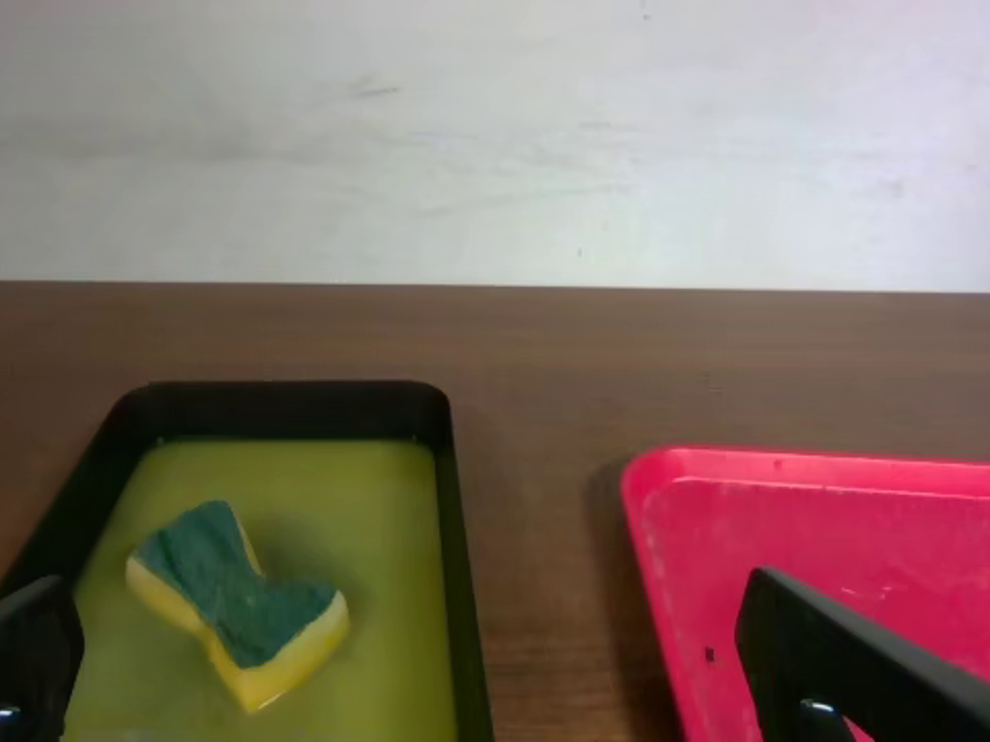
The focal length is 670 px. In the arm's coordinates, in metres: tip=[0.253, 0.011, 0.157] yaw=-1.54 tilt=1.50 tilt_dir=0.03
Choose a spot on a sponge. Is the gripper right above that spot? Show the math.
Sponge: at (269, 625)
Going straight down, the gripper lands: below the image
Gap right in the image ~ -0.055 m
Gap up in the image ~ 0.111 m
Image right, in the arm's axes = (cos(yaw), sin(yaw)) = (cos(-1.54), sin(-1.54)) = (0.031, -1.000)
Image up, in the arm's axes = (-sin(yaw), cos(yaw)) = (1.000, 0.031)
Move = gap right * image right + gap up * image up = -0.055 * (0.031, -1.000) + 0.111 * (1.000, 0.031) = (0.109, 0.058) m
Goal = tip + move = (0.253, 0.011) + (0.109, 0.058) = (0.362, 0.069) m
Distance to move = sqrt(0.109**2 + 0.058**2) = 0.123 m
Lined up (within 0.02 m)? 0.123 >= 0.02, so no
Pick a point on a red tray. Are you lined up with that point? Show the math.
Red tray: at (929, 543)
Going straight down, the gripper lands: below the image
Gap right in the image ~ 0.267 m
Gap up in the image ~ 0.187 m
Image right, in the arm's axes = (cos(yaw), sin(yaw)) = (cos(-1.54), sin(-1.54)) = (0.031, -1.000)
Image up, in the arm's axes = (-sin(yaw), cos(yaw)) = (1.000, 0.031)
Move = gap right * image right + gap up * image up = 0.267 * (0.031, -1.000) + 0.187 * (1.000, 0.031) = (0.195, -0.261) m
Goal = tip + move = (0.253, 0.011) + (0.195, -0.261) = (0.448, -0.250) m
Distance to move = sqrt(0.195**2 + (-0.261)**2) = 0.326 m
Lined up (within 0.02 m)? 0.326 >= 0.02, so no
